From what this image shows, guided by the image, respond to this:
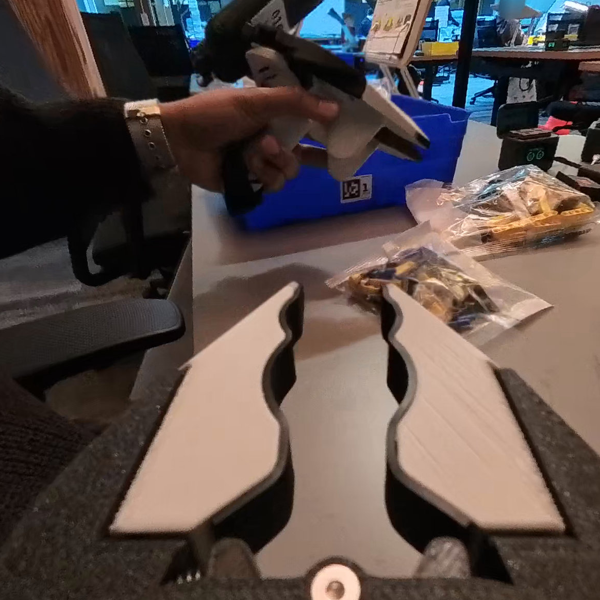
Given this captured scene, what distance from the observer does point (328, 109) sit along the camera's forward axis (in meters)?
0.32

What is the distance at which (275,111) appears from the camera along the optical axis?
32.7 cm

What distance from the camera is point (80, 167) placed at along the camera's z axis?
32.7 centimetres

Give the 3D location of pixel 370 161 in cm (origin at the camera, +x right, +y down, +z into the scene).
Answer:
(8.5, -15.8, 48.2)

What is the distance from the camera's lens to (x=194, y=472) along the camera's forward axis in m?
0.07

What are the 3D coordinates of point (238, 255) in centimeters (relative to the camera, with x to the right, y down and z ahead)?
(-5.7, -4.4, 43.8)

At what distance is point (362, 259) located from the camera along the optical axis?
16.05 inches

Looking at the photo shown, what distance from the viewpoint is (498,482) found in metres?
0.06

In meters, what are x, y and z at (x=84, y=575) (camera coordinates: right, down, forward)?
(-0.029, 0.038, 0.059)

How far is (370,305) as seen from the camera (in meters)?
0.33

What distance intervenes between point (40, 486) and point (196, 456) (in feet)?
0.63

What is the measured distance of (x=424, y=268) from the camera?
333 millimetres

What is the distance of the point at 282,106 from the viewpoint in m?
0.32
